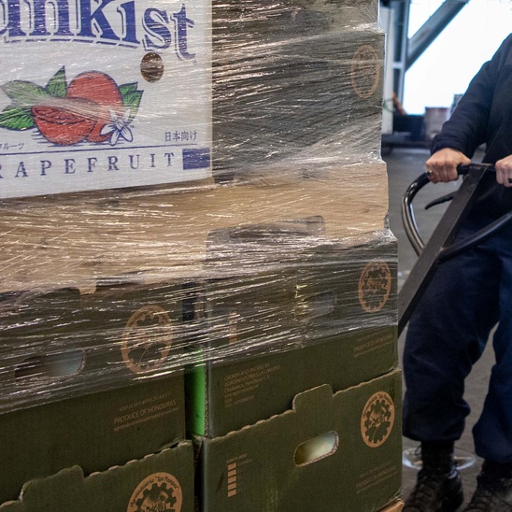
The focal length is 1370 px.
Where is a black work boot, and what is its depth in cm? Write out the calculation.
Pixel: (436, 481)
Endpoints: (430, 511), (444, 443)
Span in the image = sqrt((444 - 430)^2 + (511 - 443)^2) = 69 px
True span ≈ 22.0 cm
Distance from the camera = focal length * true span / span in the image = 1370 * 22.0 / 69 = 436.8 cm
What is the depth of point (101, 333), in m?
3.099
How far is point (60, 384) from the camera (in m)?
3.046
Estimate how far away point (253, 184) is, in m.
3.356
